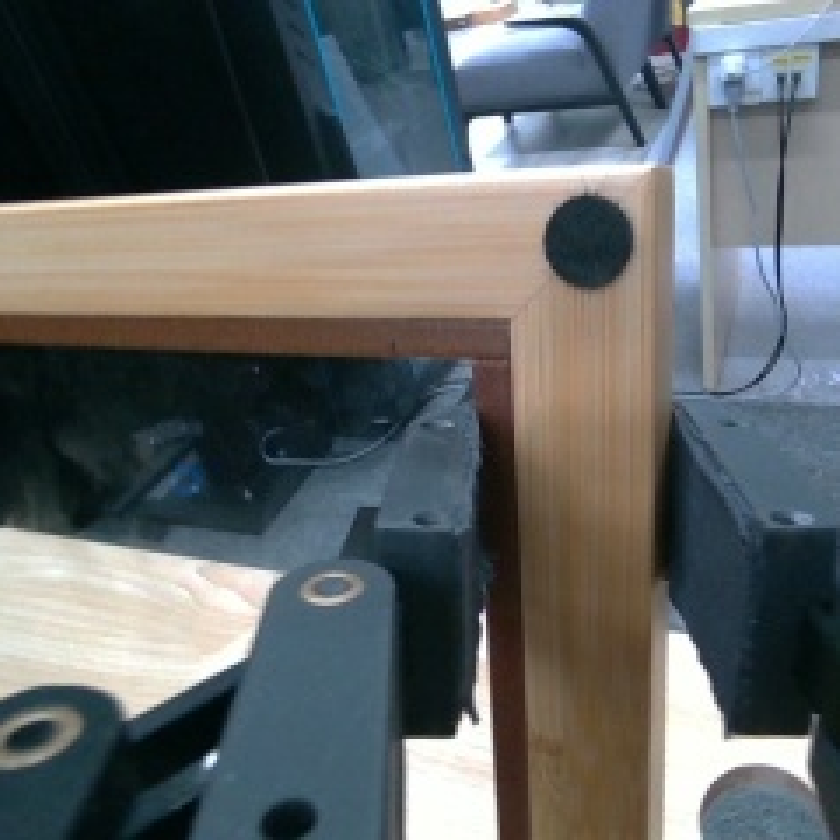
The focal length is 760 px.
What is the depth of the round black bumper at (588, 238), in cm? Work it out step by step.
Real size ≈ 1.0 cm
Opposite edges: (588, 194), (588, 288)
Size in the image = 288 - 194 = 94 px
Depth = focal length · real size / size in the image = 760 · 1.0 / 94 = 8.1 cm
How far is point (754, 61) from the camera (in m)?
1.205
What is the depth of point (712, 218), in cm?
141.7
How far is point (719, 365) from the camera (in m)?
1.682
